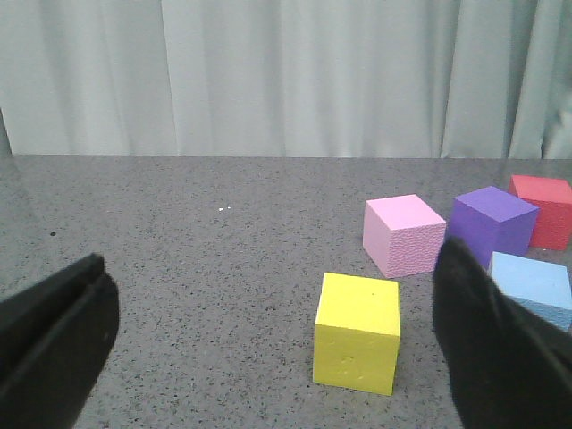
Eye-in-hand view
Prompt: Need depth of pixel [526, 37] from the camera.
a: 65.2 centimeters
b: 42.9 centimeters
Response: a

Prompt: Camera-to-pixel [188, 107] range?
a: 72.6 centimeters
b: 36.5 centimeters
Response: a

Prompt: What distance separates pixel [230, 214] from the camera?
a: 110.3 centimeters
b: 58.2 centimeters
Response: b

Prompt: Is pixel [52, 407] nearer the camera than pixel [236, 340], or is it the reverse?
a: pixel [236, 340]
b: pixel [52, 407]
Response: b

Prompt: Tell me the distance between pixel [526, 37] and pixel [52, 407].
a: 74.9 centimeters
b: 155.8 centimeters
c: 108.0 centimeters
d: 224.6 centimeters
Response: a

